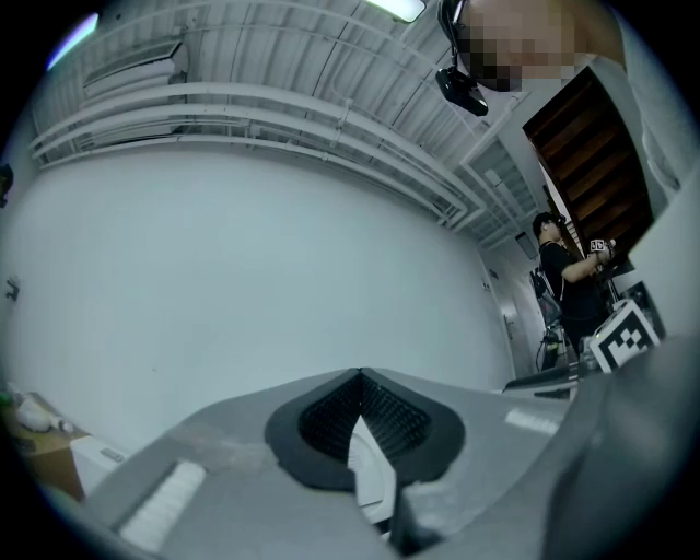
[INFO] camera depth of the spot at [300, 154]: 114.0 centimeters.
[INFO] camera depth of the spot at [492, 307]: 149.4 centimeters.
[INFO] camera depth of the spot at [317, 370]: 58.9 centimeters.
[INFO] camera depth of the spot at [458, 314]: 113.2 centimeters.
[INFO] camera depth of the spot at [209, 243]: 60.8 centimeters.
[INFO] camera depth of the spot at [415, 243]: 127.0 centimeters.
